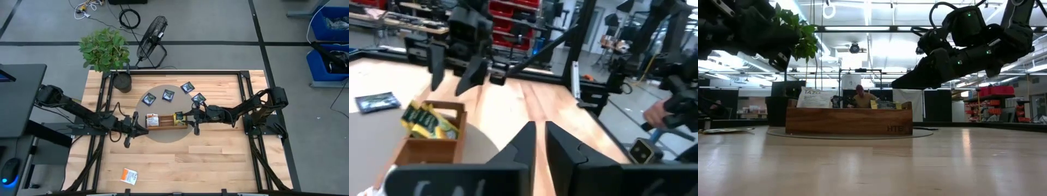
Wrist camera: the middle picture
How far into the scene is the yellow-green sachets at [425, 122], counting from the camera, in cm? 26.0 centimeters
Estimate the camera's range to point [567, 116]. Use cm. 49.7 centimeters
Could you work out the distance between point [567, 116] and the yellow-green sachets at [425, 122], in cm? 35.7 centimeters
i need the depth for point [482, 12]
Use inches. 13.1 inches
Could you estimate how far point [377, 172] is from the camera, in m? 0.234 meters
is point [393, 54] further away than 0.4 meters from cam yes
